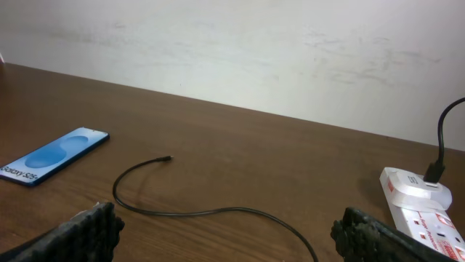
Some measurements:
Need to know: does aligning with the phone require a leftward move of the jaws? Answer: yes
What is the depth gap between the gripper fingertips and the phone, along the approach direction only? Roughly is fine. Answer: 228 mm
